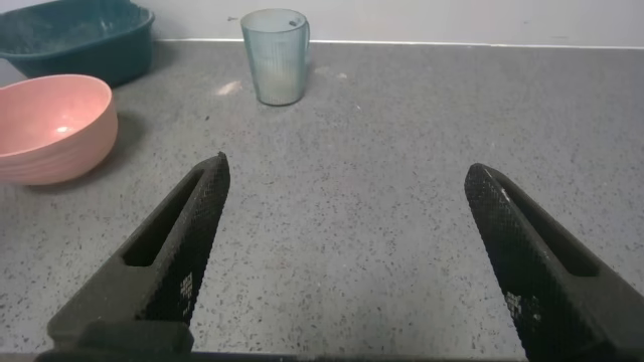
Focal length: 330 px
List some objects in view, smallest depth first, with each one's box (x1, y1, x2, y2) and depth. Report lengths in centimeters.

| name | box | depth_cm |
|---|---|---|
| pink bowl | [0, 74, 118, 185] | 39.0 |
| blue translucent cup | [240, 9, 310, 106] | 40.2 |
| teal plastic basin | [0, 0, 154, 86] | 43.6 |

